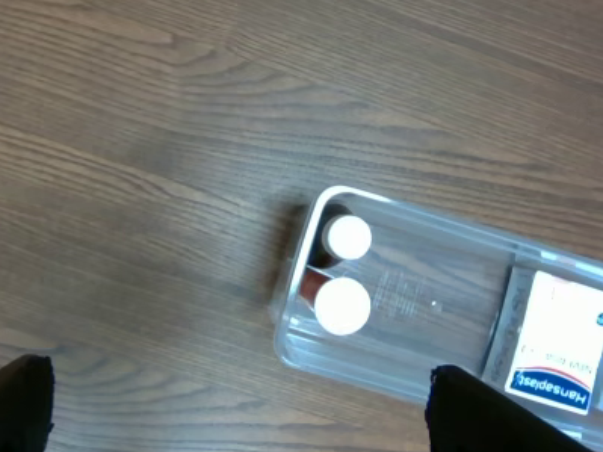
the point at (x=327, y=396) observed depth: 45 centimeters
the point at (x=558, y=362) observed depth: 45 centimeters
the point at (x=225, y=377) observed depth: 43 centimeters
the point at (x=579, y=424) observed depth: 50 centimeters
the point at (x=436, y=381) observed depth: 10 centimeters
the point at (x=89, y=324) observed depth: 40 centimeters
